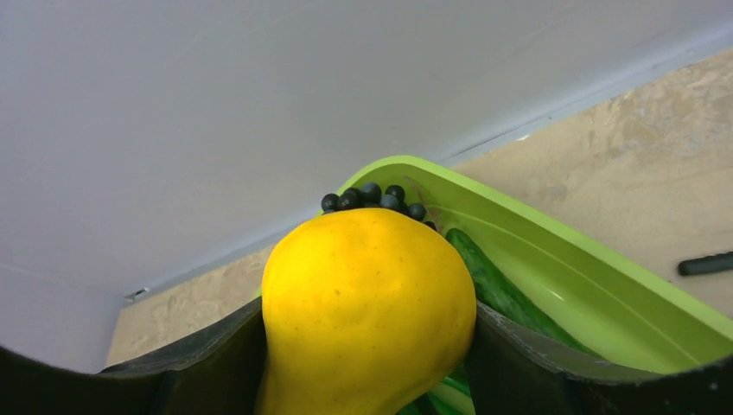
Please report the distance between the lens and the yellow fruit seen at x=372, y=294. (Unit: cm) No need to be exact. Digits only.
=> 10
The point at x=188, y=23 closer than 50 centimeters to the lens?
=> Yes
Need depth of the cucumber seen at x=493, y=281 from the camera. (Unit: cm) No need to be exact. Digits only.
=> 26
